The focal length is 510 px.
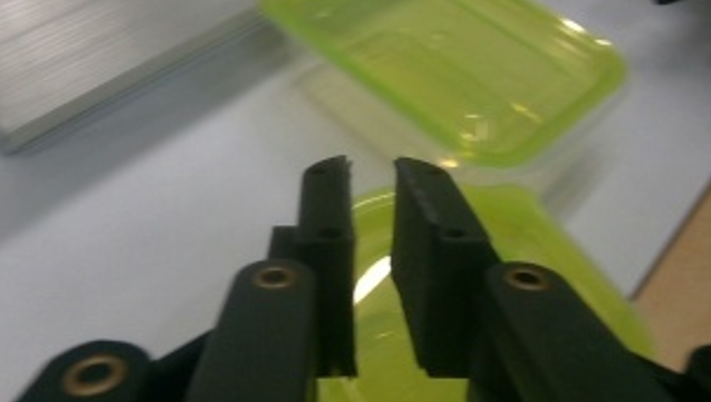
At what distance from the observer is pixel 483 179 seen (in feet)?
0.842

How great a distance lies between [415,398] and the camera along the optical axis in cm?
18.8

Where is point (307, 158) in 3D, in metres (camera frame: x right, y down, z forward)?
(-0.024, -0.021, 0.255)

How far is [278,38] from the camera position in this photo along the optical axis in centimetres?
30.8

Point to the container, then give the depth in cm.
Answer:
[450, 43], 31.7 cm

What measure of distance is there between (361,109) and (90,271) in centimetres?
15.5

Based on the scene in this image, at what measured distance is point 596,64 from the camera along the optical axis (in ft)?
0.991

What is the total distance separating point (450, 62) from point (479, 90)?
0.027m

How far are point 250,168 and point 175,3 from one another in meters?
0.123

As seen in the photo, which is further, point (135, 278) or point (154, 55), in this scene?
point (154, 55)

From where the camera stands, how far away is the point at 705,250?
0.799ft

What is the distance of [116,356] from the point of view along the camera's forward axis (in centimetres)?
6.2

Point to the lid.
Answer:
[547, 262]

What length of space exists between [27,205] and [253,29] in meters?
0.160

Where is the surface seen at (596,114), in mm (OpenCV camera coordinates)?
(136, -49, 293)

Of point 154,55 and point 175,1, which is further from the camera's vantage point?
point 175,1

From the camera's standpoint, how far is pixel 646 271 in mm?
232

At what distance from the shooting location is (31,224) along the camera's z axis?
21.9 cm
